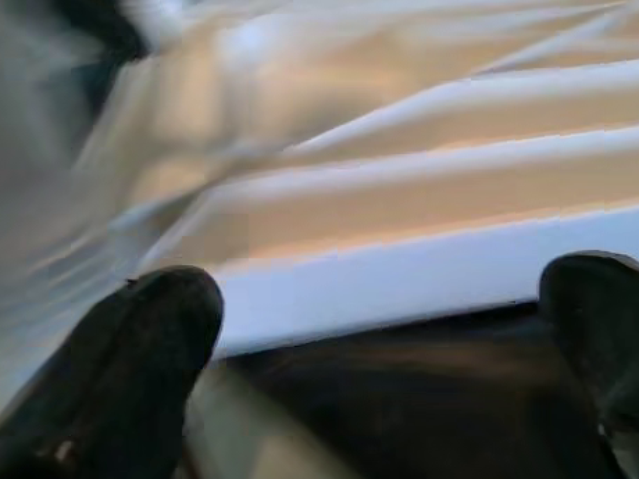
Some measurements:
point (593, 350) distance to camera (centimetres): 8
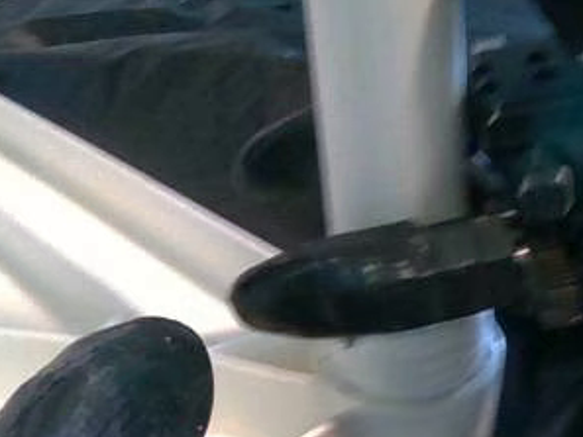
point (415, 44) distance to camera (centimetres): 18
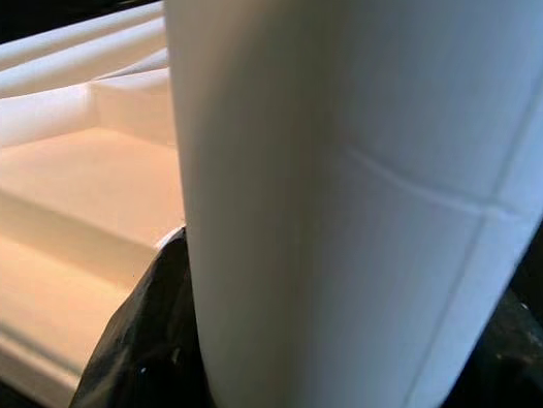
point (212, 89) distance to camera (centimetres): 5
